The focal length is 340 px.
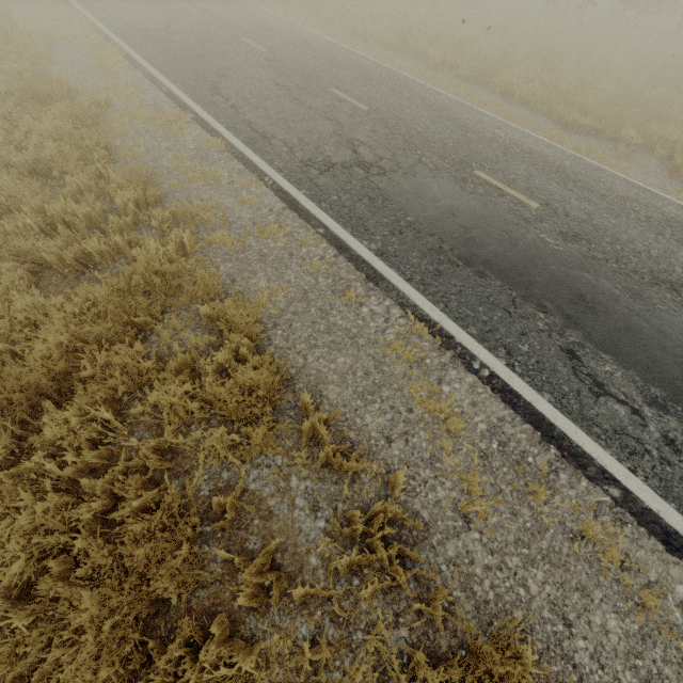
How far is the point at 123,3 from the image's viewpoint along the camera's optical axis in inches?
501

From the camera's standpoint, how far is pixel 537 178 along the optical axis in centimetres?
717

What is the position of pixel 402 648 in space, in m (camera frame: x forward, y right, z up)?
(2.58, 0.46, -2.32)

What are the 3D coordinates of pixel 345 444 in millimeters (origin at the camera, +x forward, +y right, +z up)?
(3502, 38, -1056)

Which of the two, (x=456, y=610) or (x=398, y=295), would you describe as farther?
(x=398, y=295)

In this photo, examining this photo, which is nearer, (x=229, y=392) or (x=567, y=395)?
(x=229, y=392)

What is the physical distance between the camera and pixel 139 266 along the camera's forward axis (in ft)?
12.5

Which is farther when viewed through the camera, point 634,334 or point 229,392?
point 634,334

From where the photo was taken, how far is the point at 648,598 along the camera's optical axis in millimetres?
2873

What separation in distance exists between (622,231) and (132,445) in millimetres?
8272

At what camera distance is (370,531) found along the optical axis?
115 inches

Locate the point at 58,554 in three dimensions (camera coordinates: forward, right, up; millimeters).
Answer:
(2863, -2376, -1785)

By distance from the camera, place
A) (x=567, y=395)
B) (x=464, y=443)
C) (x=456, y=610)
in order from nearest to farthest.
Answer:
1. (x=456, y=610)
2. (x=464, y=443)
3. (x=567, y=395)

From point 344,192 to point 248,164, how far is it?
206 centimetres

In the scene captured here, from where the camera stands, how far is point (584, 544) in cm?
314

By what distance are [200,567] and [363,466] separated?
62.0 inches

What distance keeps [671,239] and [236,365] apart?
7.87 m

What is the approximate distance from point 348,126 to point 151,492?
8101 mm

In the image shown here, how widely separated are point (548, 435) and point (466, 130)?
7893mm

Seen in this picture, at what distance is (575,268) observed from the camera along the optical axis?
534 centimetres

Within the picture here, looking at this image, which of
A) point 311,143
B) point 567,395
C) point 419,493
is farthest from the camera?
point 311,143

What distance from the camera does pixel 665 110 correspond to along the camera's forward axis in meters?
11.0

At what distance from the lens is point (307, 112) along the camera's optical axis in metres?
8.09
